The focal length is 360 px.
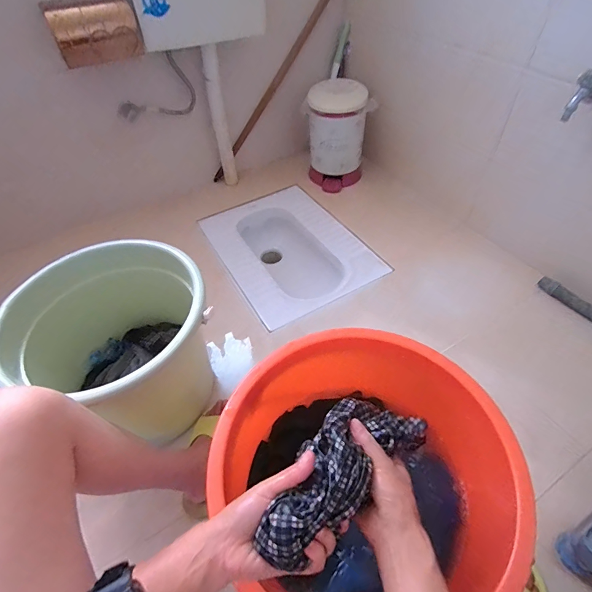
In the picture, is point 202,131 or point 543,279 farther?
point 202,131

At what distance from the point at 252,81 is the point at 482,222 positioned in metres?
0.915

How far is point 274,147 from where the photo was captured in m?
1.452

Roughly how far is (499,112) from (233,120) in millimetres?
879

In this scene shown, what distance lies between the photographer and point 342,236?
1244 mm

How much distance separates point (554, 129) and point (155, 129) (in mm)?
1201

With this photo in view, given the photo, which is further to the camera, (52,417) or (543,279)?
(543,279)

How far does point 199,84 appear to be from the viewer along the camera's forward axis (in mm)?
1186

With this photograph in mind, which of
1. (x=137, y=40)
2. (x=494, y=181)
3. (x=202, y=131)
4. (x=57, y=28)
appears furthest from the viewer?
(x=202, y=131)

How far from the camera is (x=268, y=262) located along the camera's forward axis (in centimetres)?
144.5

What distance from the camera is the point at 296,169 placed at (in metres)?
1.458

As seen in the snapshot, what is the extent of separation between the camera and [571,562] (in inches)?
24.42

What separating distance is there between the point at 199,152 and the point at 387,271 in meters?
0.814

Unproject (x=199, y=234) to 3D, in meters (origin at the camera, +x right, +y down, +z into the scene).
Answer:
(-0.332, -0.210, 1.252)

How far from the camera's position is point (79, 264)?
71.9 centimetres

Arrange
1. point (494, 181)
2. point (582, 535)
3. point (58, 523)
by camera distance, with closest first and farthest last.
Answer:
point (58, 523)
point (582, 535)
point (494, 181)

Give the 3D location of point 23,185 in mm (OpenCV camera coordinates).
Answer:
(-928, -376, 1241)

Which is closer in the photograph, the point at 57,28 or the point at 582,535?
the point at 582,535

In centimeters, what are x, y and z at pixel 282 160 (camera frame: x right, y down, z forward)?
(-5.6, -54.6, 146.7)

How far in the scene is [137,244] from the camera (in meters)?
0.758

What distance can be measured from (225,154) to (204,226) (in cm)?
33.4

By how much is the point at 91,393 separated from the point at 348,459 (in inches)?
15.55

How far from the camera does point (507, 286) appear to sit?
3.530 feet
